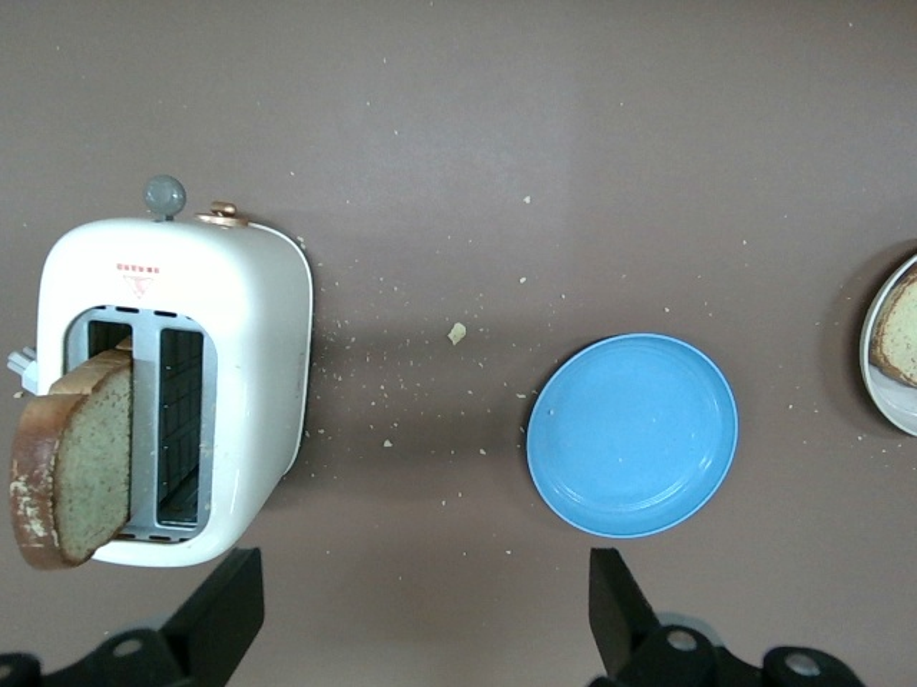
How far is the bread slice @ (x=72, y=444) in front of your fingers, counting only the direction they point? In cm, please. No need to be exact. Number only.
12

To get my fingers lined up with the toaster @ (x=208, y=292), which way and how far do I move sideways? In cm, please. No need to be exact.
left 14

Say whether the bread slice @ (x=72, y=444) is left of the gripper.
Yep.

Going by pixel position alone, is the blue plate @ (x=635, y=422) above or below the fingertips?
Above.

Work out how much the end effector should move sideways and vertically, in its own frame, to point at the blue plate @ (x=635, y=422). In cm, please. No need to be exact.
right 17 and down 4

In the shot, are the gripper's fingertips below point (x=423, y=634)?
Nope.

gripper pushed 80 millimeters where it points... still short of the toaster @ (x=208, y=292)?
Yep.

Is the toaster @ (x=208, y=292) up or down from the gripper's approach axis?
up

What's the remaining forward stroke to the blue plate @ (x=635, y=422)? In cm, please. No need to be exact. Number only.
36

